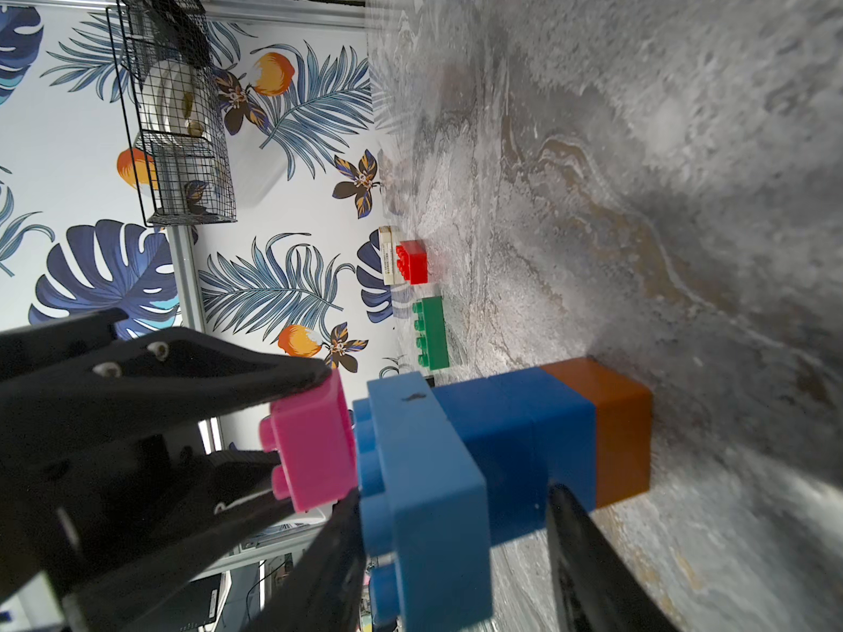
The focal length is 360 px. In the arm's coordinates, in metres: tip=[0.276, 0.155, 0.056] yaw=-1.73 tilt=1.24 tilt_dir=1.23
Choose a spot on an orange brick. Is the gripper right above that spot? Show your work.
Orange brick: pixel (622, 433)
Going straight down, the gripper lands at: (636, 459)
Offset right in the picture ≈ 0.007 m (measured parallel to the ground, though from here the point appears left of the landing spot)
Offset up in the picture ≈ 0.016 m
Picture right, in the arm's axes = (cos(yaw), sin(yaw)) = (cos(-1.73), sin(-1.73)) = (-0.159, -0.987)
Picture up, in the arm's axes = (-sin(yaw), cos(yaw)) = (0.987, -0.159)
Move = offset right · picture right + offset up · picture up = 0.007 · (-0.159, -0.987) + 0.016 · (0.987, -0.159) = (0.015, -0.009) m
Target = tip + move = (0.276, 0.155) + (0.015, -0.009) = (0.291, 0.146) m
Distance to move = √(0.015² + (-0.009)²) = 0.017 m
Lined up (within 0.02 m)? 0.017 < 0.02, so yes
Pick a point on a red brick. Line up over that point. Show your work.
Red brick: pixel (413, 262)
Going straight down, the gripper lands at: (636, 459)
Offset right in the picture ≈ -0.291 m
Offset up in the picture ≈ 0.006 m
Picture right, in the arm's axes = (cos(yaw), sin(yaw)) = (cos(-1.73), sin(-1.73)) = (-0.159, -0.987)
Picture up, in the arm's axes = (-sin(yaw), cos(yaw)) = (0.987, -0.159)
Move = offset right · picture right + offset up · picture up = -0.291 · (-0.159, -0.987) + 0.006 · (0.987, -0.159) = (0.052, 0.286) m
Target = tip + move = (0.276, 0.155) + (0.052, 0.286) = (0.328, 0.441) m
Distance to move = √(0.052² + 0.286²) = 0.291 m
Lined up to begin with (within 0.02 m)? 0.291 ≥ 0.02, so no
